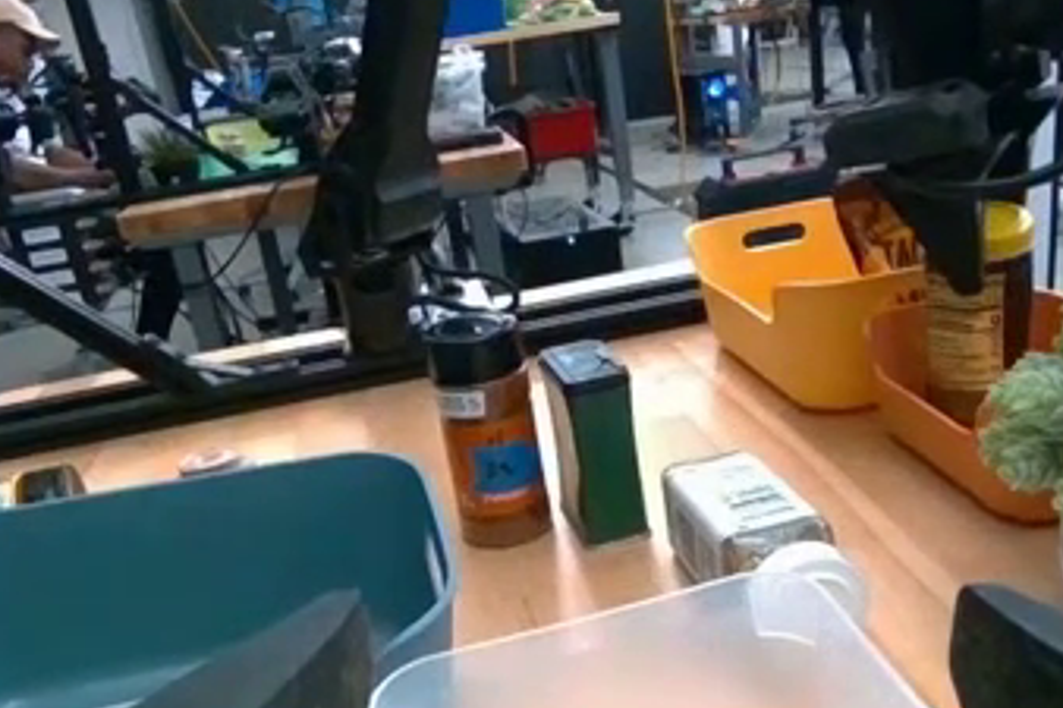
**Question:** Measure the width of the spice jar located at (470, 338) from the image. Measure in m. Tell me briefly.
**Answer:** Roughly 0.04 m.

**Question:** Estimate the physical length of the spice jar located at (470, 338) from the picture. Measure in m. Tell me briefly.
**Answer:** Best guess, 0.11 m.

